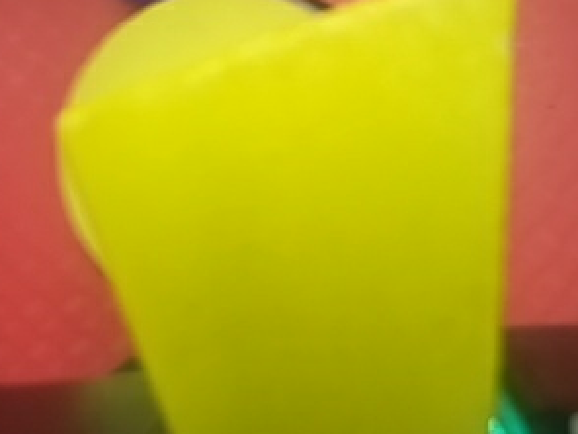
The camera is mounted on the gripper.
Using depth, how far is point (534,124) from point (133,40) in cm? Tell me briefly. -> roughly 10.0 centimetres
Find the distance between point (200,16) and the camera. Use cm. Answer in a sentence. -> I'd estimate 14.0 centimetres.
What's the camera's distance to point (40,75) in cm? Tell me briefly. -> Maybe 17.5 centimetres.
